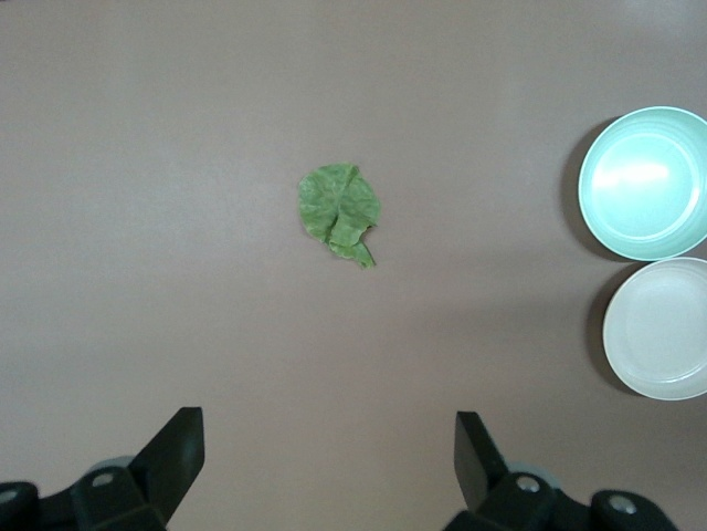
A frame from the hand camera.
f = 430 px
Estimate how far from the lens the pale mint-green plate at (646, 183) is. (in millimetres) approximately 572 millimetres
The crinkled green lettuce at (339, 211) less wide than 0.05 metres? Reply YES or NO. NO
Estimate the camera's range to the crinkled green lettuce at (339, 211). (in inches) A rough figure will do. approximately 23 inches
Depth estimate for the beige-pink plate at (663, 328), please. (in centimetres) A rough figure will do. approximately 59 centimetres
